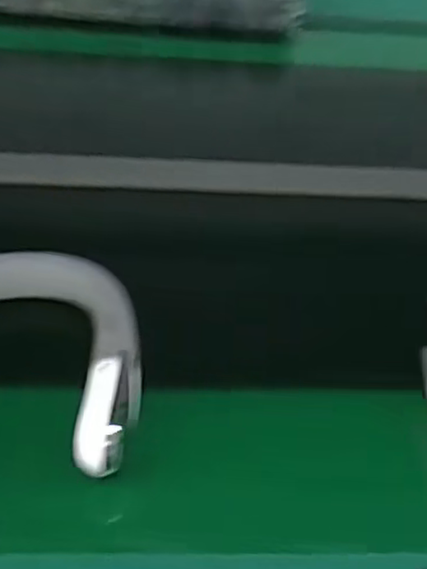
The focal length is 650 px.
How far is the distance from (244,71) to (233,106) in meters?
0.07

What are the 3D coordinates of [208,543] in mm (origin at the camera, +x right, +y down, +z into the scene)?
(-6, 310, 754)

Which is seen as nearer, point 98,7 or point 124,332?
point 124,332

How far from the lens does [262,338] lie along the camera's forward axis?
144.7 cm

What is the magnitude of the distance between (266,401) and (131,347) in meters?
0.38

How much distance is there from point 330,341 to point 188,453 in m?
0.72

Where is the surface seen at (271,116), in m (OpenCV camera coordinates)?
(0.104, -0.299, 1.198)

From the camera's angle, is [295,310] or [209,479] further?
[295,310]

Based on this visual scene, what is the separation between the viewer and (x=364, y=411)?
31.90 inches

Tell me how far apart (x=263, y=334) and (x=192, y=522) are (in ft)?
2.35

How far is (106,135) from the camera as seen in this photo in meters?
1.22

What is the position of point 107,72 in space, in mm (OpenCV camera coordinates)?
(-182, -360, 1152)

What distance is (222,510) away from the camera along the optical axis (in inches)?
30.42

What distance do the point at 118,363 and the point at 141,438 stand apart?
35.8 centimetres

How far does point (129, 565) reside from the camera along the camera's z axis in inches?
27.63

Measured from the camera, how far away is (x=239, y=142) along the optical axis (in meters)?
1.24

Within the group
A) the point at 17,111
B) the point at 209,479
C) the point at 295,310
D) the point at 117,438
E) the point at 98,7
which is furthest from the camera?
the point at 295,310

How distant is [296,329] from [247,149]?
428mm

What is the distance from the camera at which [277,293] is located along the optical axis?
145.8 cm

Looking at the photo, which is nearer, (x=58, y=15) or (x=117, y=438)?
(x=117, y=438)

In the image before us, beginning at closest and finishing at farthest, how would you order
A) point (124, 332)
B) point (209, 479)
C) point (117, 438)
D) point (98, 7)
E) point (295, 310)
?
1. point (117, 438)
2. point (124, 332)
3. point (209, 479)
4. point (98, 7)
5. point (295, 310)

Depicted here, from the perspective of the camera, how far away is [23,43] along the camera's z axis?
106.8cm

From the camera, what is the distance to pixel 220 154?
1247 mm
